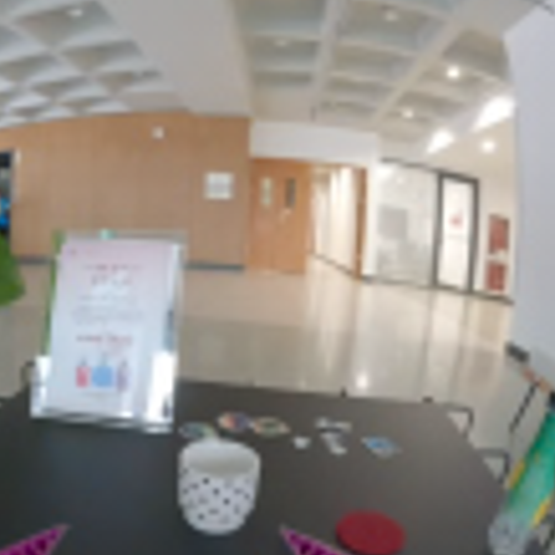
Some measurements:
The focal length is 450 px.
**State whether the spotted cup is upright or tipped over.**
Upright

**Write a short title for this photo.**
Display table in a bright lobby

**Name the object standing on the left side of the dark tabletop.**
It is a printed sign in a clear stand.

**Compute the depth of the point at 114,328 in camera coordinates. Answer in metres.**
0.703

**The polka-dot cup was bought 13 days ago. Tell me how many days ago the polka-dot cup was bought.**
13 days ago

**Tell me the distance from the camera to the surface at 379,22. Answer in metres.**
4.232

